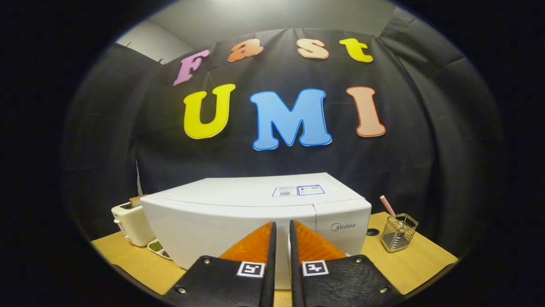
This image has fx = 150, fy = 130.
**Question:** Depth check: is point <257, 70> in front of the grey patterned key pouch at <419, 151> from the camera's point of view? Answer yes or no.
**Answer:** I can't tell, because I don't see any grey patterned key pouch.

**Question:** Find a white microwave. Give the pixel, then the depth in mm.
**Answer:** <242, 212>, 172 millimetres

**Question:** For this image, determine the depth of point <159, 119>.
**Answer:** 767 millimetres

